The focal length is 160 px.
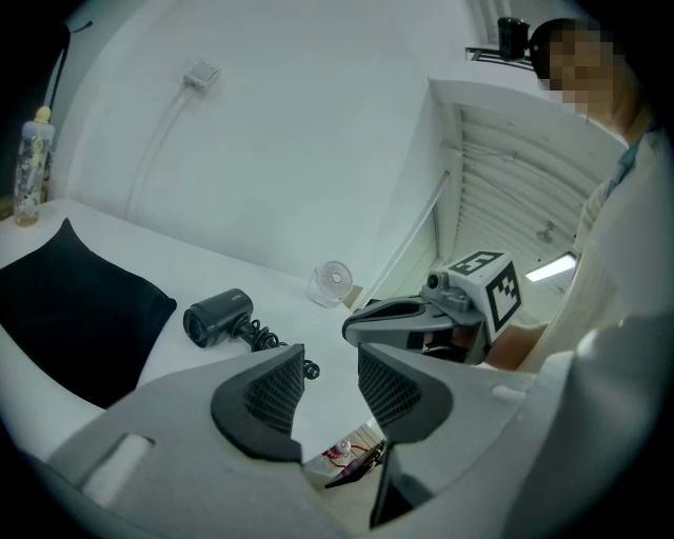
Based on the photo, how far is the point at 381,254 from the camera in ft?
5.141

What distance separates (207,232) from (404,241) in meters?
1.850

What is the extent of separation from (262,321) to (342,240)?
2.584 feet

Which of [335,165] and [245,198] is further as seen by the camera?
[335,165]

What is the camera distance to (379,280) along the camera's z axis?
6.026ft

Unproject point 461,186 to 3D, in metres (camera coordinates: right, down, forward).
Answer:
(2.006, -1.274, 1.965)

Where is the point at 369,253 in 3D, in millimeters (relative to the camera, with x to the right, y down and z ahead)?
(301, -124, 1374)

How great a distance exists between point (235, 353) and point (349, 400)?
0.253 metres

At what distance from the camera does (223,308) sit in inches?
9.00

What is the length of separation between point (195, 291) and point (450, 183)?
2.847 m

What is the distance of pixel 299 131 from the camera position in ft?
1.686

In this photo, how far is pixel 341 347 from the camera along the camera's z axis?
449mm

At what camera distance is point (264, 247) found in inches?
27.64

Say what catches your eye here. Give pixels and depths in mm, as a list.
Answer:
- dryer [219, 317]: 213 mm

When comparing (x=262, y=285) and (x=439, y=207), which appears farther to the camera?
(x=439, y=207)

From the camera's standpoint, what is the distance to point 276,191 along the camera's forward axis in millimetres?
600

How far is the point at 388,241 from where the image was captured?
4.953ft

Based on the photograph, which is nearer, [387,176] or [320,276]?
[320,276]
